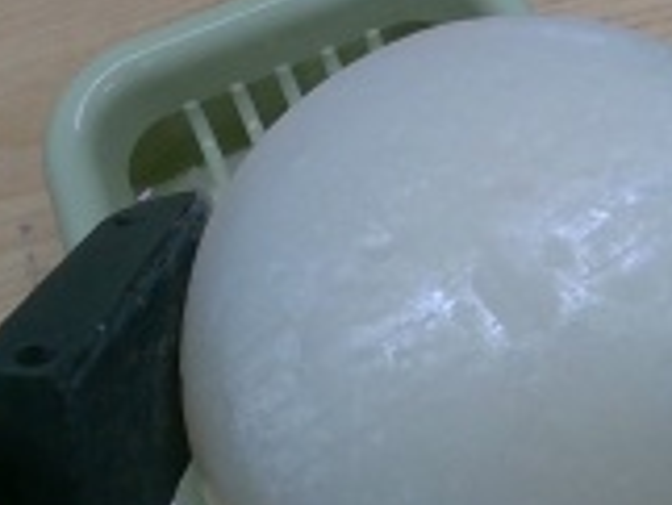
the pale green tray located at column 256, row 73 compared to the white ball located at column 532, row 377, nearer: white ball
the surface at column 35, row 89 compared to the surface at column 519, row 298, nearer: surface at column 519, row 298
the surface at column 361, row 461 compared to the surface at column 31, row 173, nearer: surface at column 361, row 461
